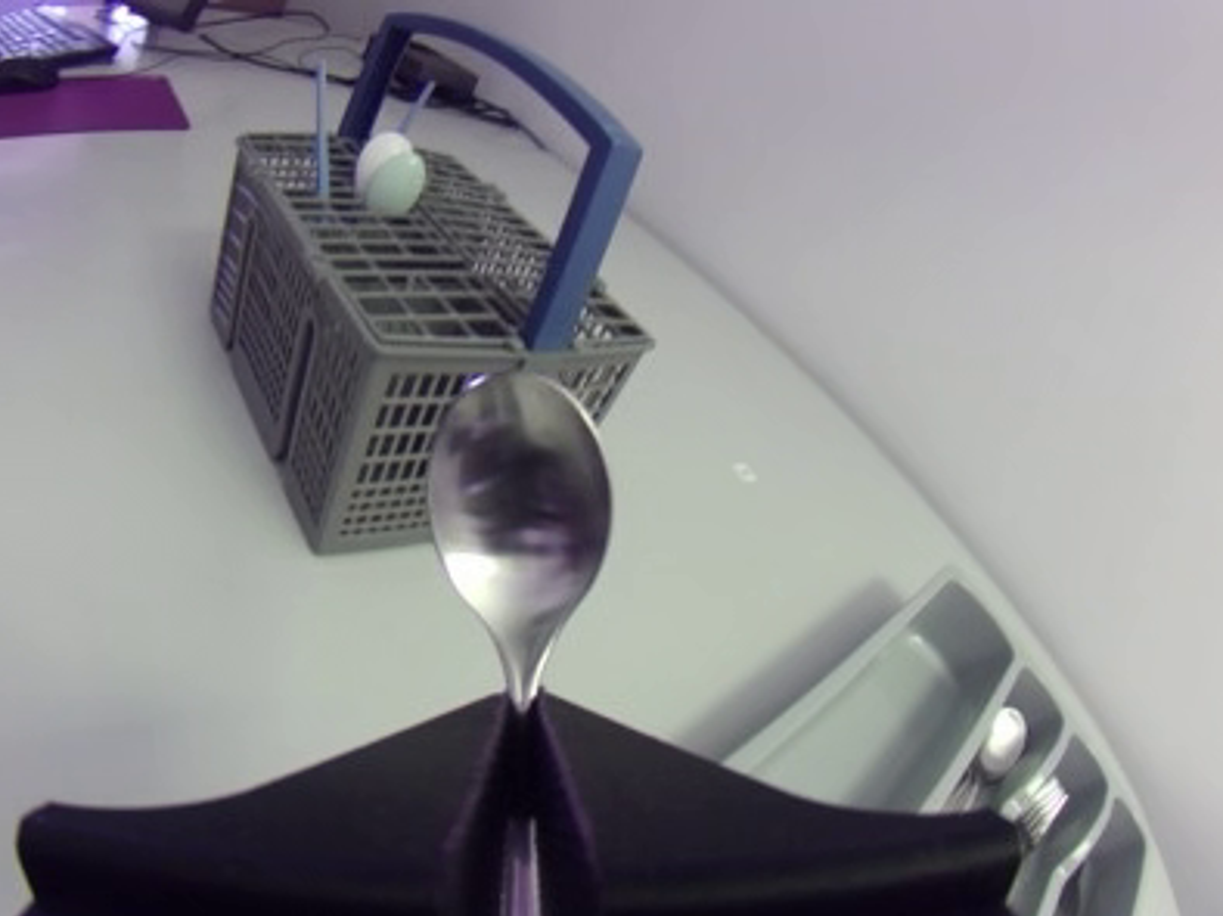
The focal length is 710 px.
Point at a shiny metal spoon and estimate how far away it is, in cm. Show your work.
Pixel: (519, 495)
Opposite edges: (436, 543), (606, 543)
Size in pixels = 606 - 436 = 170 px
Real size ≈ 2.5 cm
Depth = focal length · real size / size in pixels = 710 · 2.5 / 170 = 10.4 cm
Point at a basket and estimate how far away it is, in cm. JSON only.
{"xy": [377, 308], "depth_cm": 25.6}
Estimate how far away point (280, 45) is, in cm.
101.2
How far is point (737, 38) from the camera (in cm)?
69.7
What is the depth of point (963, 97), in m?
0.518
